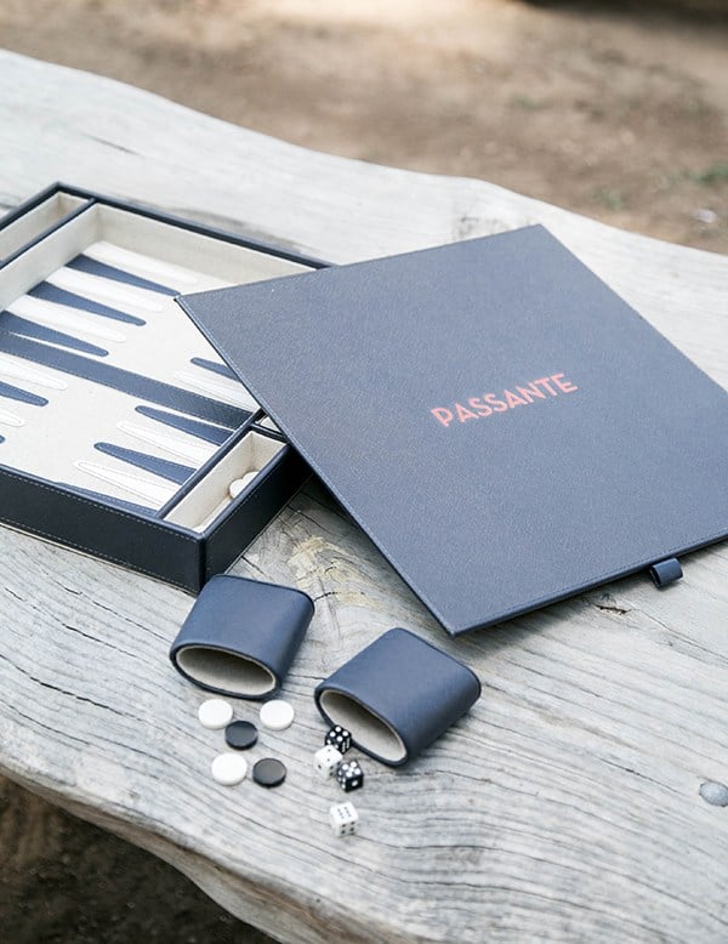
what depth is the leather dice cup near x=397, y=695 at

1.16 m

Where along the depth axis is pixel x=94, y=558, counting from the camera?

1.30 m

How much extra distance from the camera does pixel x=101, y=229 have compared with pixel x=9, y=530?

0.32 m

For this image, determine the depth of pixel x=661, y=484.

1.35 m

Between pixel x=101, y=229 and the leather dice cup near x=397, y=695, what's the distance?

0.64 m

